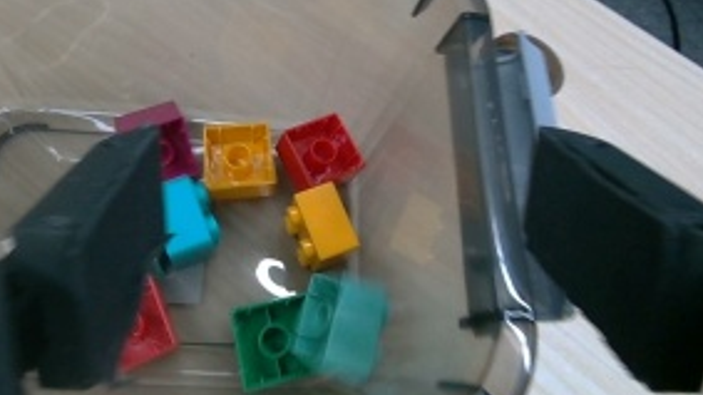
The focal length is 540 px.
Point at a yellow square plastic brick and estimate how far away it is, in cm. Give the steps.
Position in the image: (237, 142)
Opposite edges: (239, 125), (239, 197)
Size in pixels = 197 − 125 = 72 px
Physical size ≈ 3.5 cm
Depth = focal length × physical size ÷ size in pixels = 540 × 3.5 ÷ 72 = 26.2 cm
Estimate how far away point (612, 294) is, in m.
0.08
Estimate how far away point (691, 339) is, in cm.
6.7
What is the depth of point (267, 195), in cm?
26.5
